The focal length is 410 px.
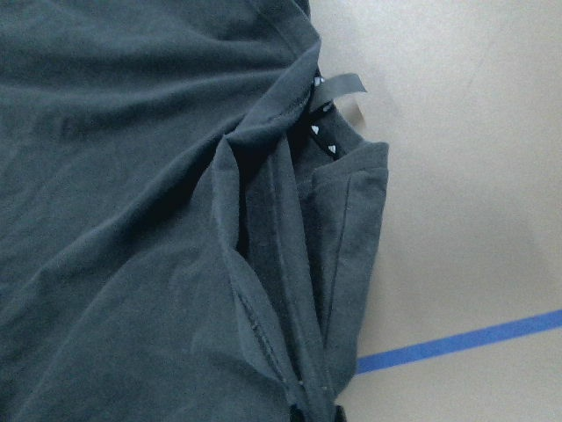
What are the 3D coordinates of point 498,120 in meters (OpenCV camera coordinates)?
(0.150, -0.062, 0.282)

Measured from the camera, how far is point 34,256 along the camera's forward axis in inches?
11.90

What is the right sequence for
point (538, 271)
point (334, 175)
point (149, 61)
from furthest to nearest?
point (149, 61), point (538, 271), point (334, 175)

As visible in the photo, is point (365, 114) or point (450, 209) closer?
point (450, 209)

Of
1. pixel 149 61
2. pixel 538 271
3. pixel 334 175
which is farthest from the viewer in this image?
pixel 149 61

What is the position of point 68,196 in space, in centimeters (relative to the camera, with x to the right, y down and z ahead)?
(-16.1, -1.0, 30.7)

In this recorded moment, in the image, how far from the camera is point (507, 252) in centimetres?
26.8

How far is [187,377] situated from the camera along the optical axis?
0.847 ft

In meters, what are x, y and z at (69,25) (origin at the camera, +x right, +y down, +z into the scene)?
(-0.160, -0.139, 0.305)

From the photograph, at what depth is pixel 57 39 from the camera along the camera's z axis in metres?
0.301

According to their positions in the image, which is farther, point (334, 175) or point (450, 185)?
point (450, 185)

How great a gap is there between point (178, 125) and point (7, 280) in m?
0.172

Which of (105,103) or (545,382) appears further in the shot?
(105,103)

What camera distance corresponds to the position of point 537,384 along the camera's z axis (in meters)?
0.255

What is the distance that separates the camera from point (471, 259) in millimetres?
272

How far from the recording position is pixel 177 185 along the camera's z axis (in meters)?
0.277

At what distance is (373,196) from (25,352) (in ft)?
0.870

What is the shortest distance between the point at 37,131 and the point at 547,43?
0.375 meters

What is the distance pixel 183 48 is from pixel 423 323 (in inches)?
9.87

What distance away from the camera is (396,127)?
0.294 metres

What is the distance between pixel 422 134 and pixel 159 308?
0.220m

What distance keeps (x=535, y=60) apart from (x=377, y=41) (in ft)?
0.361

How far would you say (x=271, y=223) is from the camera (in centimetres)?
22.1
